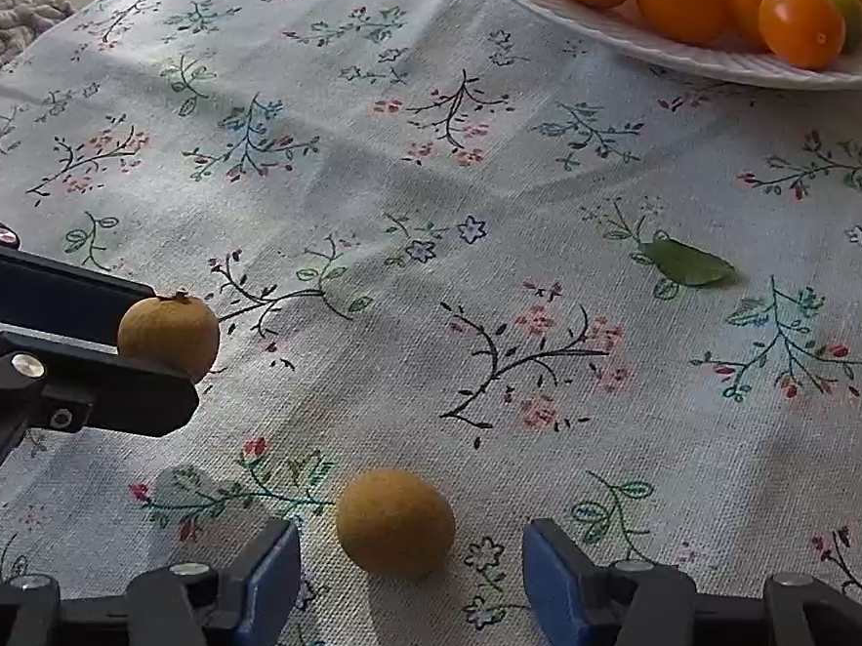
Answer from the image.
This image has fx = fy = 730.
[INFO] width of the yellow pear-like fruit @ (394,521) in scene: 27 millimetres
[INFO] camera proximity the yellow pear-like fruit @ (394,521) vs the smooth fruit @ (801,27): the yellow pear-like fruit
